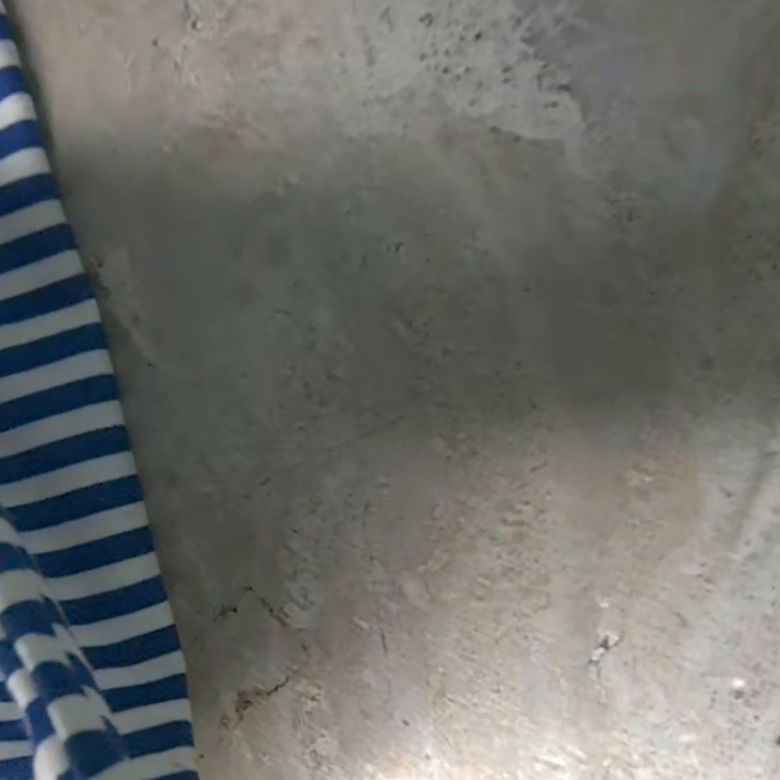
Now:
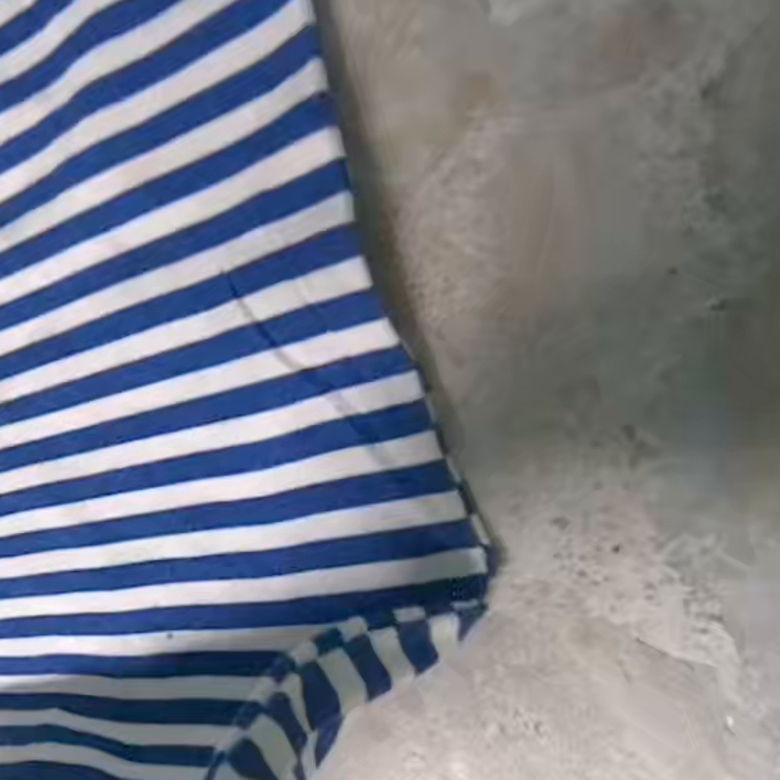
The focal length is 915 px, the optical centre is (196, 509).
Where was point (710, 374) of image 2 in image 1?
out of view
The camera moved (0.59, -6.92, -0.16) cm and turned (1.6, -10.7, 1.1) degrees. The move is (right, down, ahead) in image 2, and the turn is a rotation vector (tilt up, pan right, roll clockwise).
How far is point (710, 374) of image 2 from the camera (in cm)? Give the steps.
Same point in image 1: out of view, so can't triangulate
Estimated depth ≈ 11.9 cm
